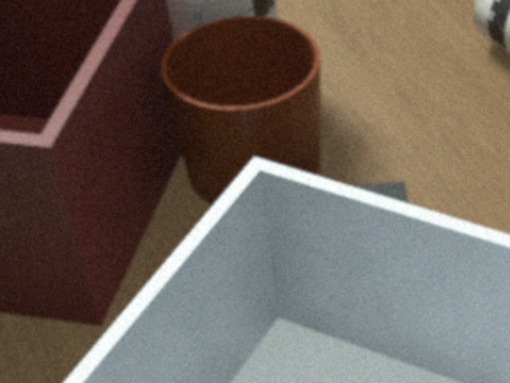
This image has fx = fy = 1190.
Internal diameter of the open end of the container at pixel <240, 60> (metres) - 0.077 metres
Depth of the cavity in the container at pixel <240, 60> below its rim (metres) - 0.064 metres
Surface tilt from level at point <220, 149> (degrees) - 87°
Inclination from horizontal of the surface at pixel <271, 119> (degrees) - 88°
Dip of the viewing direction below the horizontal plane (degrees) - 41°
